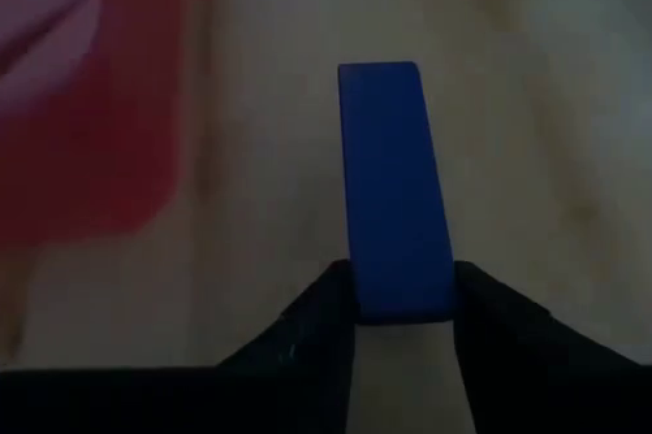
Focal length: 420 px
1. depth of the blue block
No need to be exact.
4 in.
2. From this photo, how wide is the blue block? No need to be exact.
1 in.
